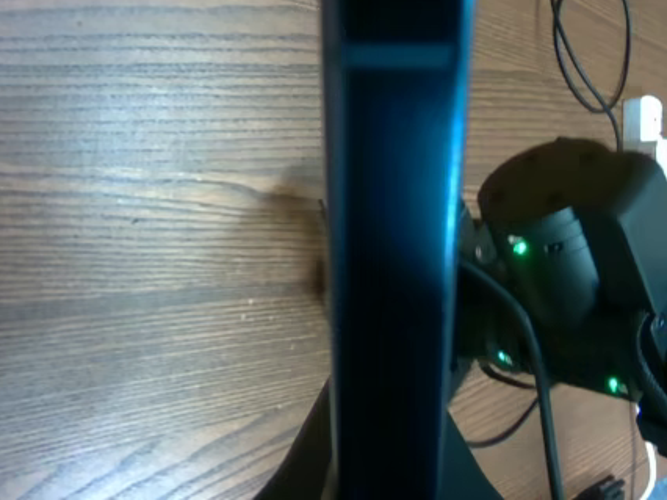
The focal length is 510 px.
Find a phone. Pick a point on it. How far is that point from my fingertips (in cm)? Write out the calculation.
Where the fingertips would meet: pixel (387, 399), depth ≈ 9.5 cm
Phone: pixel (395, 202), depth ≈ 4.9 cm
Ahead = object depth - fingertip depth = 4.9 - 9.5 = -4.6 cm
Right of the fingertips ≈ 0.1 cm
Down from the fingertips ≈ -3.5 cm
Distance = sqrt(ahead^2 + right^2 + down^2) = sqrt((-4.6)^2 + 0.1^2 + (-3.5)^2) = 5.8 cm
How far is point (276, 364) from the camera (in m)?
0.352
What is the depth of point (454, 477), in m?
0.059
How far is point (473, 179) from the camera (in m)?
0.470
